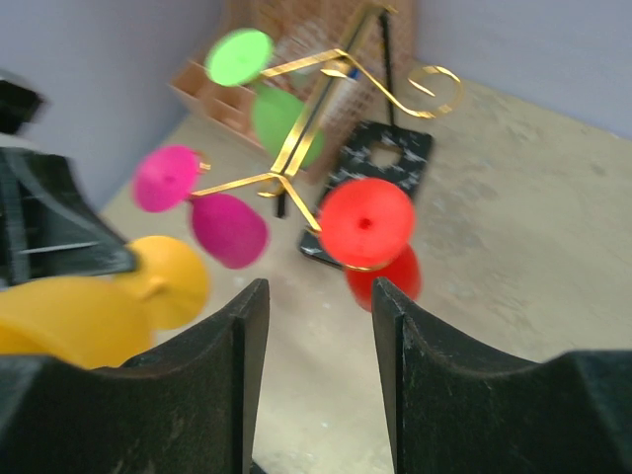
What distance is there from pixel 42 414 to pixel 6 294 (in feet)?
0.459

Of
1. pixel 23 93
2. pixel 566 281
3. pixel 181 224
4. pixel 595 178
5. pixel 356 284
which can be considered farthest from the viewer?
pixel 181 224

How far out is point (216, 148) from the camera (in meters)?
0.762

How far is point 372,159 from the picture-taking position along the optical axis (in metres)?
0.655

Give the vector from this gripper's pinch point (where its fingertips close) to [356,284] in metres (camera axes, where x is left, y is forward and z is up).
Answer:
(-0.036, 0.247, -0.028)

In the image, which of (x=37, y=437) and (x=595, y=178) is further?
(x=595, y=178)

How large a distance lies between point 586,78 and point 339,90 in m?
0.416

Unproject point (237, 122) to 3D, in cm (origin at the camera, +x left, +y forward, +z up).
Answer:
(16.4, 74.3, 22.9)

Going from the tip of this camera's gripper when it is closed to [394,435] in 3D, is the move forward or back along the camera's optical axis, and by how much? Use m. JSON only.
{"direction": "back", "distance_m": 0.043}

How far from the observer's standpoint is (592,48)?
0.521m

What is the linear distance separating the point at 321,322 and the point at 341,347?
0.156 ft

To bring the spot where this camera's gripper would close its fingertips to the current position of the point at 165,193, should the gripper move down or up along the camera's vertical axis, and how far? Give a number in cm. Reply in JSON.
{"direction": "up", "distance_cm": 6.5}

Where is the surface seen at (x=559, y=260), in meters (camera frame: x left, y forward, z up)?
(-0.336, 0.546, -0.025)

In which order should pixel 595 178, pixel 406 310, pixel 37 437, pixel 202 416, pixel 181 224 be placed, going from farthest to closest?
pixel 181 224
pixel 595 178
pixel 406 310
pixel 202 416
pixel 37 437

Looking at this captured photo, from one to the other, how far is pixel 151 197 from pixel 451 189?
448mm

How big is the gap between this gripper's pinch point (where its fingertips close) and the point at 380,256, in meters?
0.153

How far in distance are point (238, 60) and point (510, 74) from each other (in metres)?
0.460

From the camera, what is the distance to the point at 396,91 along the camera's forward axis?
0.719m

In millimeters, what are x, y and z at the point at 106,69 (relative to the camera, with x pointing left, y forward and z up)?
(376, 665, 300)

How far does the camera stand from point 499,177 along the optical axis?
0.613 meters

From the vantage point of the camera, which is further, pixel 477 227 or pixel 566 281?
pixel 477 227

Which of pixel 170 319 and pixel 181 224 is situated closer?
pixel 170 319

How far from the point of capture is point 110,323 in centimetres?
14.9

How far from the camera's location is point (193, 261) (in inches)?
11.63

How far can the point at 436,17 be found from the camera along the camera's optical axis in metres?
0.636

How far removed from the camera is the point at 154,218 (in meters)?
0.731

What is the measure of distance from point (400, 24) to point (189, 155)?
0.428 meters
